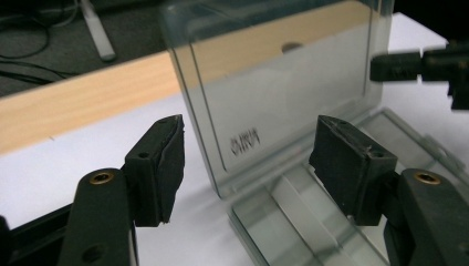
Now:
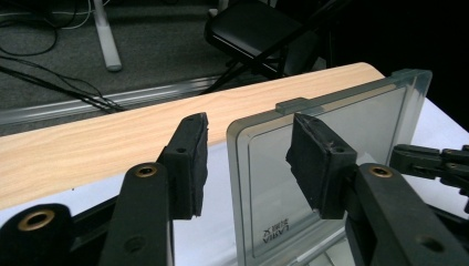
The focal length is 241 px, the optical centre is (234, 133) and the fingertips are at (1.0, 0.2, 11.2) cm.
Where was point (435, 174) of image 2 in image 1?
[415, 73]
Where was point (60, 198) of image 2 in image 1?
[41, 151]
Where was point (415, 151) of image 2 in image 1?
[392, 55]
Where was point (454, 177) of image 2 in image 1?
[435, 72]
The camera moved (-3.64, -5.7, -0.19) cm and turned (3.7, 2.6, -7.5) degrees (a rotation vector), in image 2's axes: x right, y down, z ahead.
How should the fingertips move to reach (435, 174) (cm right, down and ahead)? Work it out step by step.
In image 1: (415, 73)
Lens distortion: small
Corrected for the turn = (415, 73) rotated by (-3.7, -2.6, 7.5) degrees = (402, 113)
Disparity in y = 113 - 174 = -61 px
Pixels from centre = 113 - 133 = -20 px
Depth = (focal length * move down - pixels from centre * move ahead) / disparity = (241 * (-5.7) - (-20) * (-0.19)) / (-61) = (-1373.7 - 3.8) / (-61) = -1377.5 / (-61) = 22.6 cm
Right of the camera ≈ 19.1 cm
Down from the camera ≈ 3.9 cm
From the fingertips = (right, down, depth) - fingertips = (19.1, 3.9, 22.6) - (1.0, 0.2, 11.2) = (18.1, 3.7, 11.4) cm
Between the fingers? no
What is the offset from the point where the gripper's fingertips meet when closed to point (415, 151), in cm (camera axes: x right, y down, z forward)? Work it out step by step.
In image 1: (392, 55)
Lens distortion: small
Corrected for the turn = (392, 55) rotated by (-3.7, -2.6, 7.5) degrees = (382, 93)
Disparity in y = 93 - 151 = -58 px
Pixels from centre = 93 - 133 = -40 px
Depth = (focal length * move down - pixels from centre * move ahead) / disparity = (241 * (-5.7) - (-40) * (-0.19)) / (-58) = (-1373.7 - 7.6) / (-58) = -1381.3 / (-58) = 23.8 cm
Right of the camera ≈ 18.1 cm
Down from the camera ≈ 1.8 cm
From the fingertips = (right, down, depth) - fingertips = (18.1, 1.8, 23.8) - (1.0, 0.2, 11.2) = (17.1, 1.6, 12.6) cm
Between the fingers? no
